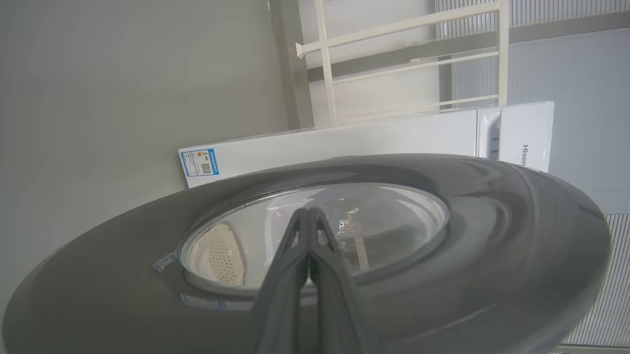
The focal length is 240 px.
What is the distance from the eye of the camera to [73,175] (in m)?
0.40

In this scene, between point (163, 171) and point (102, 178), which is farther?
point (163, 171)

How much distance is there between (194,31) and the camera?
653 mm

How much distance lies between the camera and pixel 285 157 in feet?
1.69

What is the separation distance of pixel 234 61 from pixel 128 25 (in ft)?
1.08

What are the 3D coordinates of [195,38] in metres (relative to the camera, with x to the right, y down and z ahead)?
(-0.333, -0.377, 0.652)

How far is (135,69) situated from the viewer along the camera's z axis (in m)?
0.51

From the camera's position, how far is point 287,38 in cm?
96.8

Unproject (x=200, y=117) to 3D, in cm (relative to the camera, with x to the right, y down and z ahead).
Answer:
(-32.0, -15.5, 66.5)

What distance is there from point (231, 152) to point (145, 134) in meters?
0.19

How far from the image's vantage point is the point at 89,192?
420mm

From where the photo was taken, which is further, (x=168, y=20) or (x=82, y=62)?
(x=168, y=20)

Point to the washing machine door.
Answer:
(491, 236)

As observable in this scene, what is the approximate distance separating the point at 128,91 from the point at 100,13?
15.4 cm

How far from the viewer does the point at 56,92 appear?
1.246 feet

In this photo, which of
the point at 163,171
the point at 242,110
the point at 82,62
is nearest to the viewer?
the point at 82,62

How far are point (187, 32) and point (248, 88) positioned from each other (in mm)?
258

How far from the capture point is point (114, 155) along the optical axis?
0.47 meters
